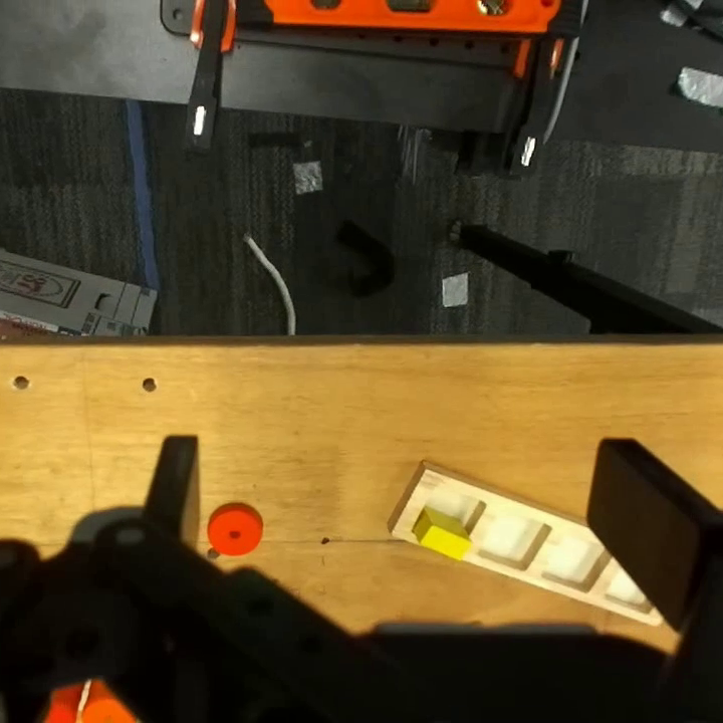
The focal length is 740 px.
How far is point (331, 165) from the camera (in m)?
1.302
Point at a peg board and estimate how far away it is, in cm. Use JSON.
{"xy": [536, 545], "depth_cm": 50.7}
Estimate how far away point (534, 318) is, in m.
1.415
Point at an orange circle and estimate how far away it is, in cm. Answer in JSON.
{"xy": [233, 520], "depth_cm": 49.3}
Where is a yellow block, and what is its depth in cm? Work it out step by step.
Position in the image: (439, 528)
Opposite edges: (416, 522), (470, 545)
Apparent size = √((470 − 416)² + (545 − 522)²) = 59 px
True size ≈ 3.7 cm
Depth = focal length × true size / apparent size = 740 × 3.7 / 59 = 46.4 cm
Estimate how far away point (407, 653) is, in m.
0.088
